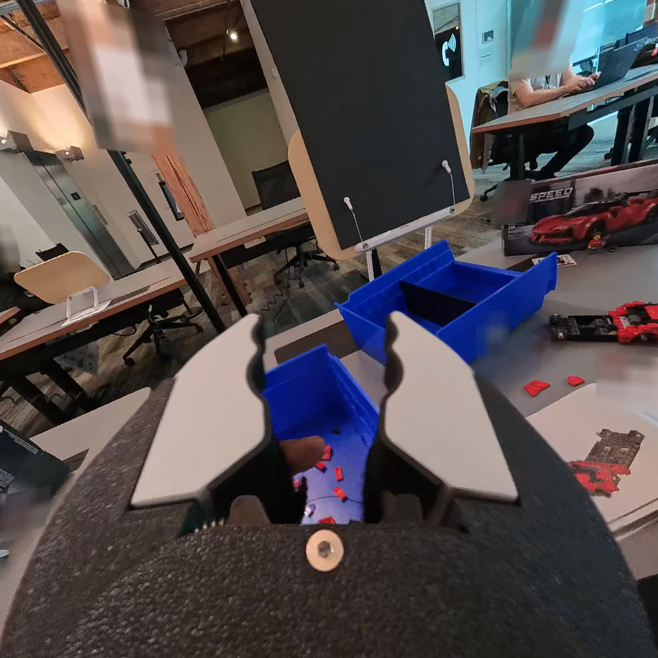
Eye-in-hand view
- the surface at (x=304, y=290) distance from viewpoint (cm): 279.8
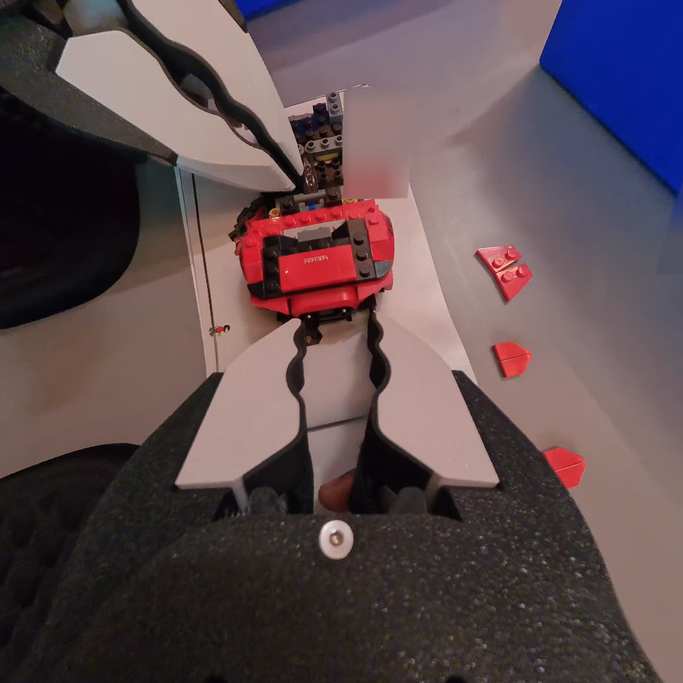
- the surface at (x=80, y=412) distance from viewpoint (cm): 15.1
